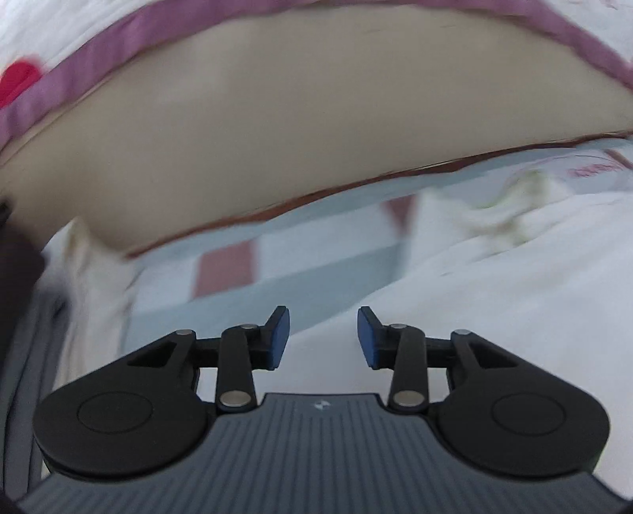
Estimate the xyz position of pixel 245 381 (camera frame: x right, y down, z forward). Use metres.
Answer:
(-0.020, 0.033, 0.069)

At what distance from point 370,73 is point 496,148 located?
0.204 m

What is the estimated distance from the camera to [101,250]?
0.294 m

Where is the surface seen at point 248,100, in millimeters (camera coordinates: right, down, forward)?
(-75, -153, 265)

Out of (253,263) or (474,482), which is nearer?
(474,482)

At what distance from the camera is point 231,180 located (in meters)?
0.321

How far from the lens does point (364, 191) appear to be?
337mm

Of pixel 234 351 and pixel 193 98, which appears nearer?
pixel 234 351

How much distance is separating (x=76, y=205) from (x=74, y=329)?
18.4cm

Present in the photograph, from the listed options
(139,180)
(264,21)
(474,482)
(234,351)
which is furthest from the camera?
(139,180)

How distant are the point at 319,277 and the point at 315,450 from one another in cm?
21.0

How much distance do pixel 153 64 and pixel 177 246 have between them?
0.213m

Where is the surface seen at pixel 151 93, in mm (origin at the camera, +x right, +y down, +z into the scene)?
(-177, -164, 236)

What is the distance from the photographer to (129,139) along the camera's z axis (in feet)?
0.858

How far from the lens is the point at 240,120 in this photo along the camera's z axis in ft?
0.910

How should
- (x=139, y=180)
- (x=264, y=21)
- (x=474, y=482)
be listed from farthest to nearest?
(x=139, y=180), (x=264, y=21), (x=474, y=482)

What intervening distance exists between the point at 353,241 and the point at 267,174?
0.128m

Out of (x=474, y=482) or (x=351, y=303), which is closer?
(x=474, y=482)

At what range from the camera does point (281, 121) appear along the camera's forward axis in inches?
11.26

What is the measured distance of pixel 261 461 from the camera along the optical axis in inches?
1.65

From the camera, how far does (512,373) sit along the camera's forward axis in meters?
0.063

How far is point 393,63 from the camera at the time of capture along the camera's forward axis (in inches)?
10.08

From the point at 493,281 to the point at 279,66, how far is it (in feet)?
0.895
